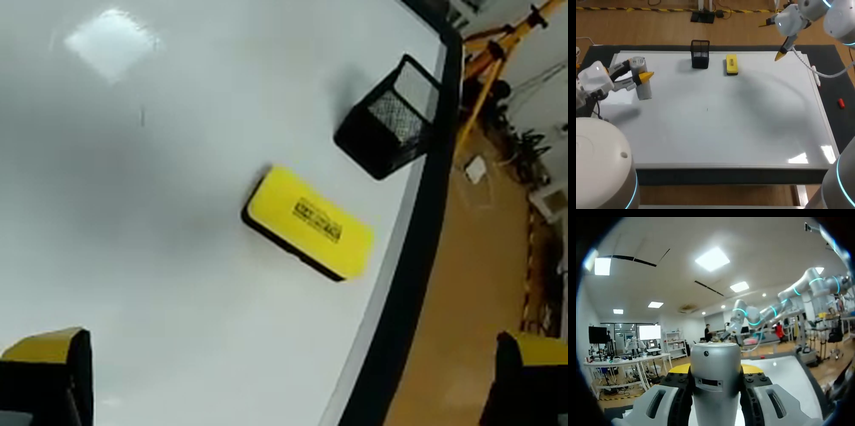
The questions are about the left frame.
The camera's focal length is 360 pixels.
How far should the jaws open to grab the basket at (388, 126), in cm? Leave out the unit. 7.7
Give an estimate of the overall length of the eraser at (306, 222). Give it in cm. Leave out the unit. 11.2
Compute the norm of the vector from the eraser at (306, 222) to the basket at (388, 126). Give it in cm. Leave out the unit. 12.4
